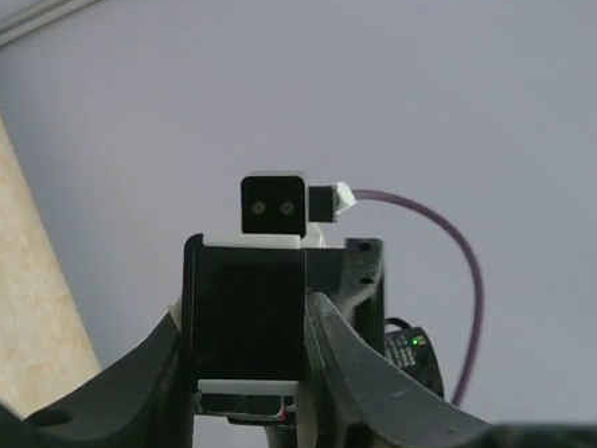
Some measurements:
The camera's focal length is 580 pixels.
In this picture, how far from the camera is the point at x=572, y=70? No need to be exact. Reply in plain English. Roughly 0.83 metres.
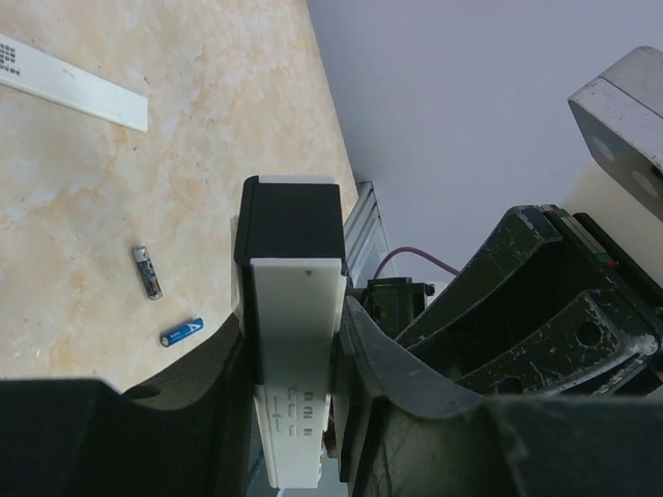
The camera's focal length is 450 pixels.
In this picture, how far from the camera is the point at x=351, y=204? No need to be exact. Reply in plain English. Roughly 0.76 metres.
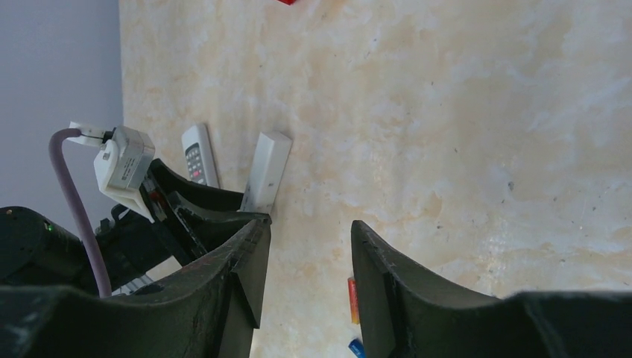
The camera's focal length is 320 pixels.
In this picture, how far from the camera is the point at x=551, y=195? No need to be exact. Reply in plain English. Roughly 0.20 metres.
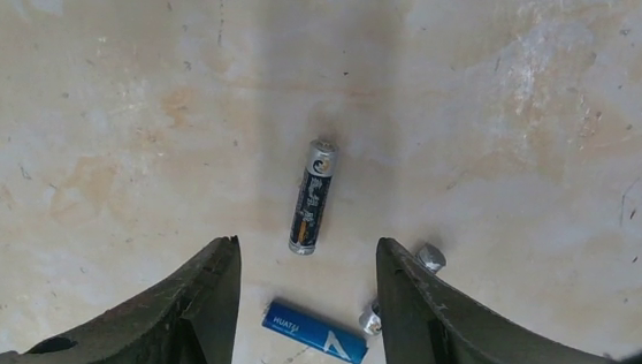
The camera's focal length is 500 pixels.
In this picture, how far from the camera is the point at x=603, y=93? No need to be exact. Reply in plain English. Roughly 0.15 metres.
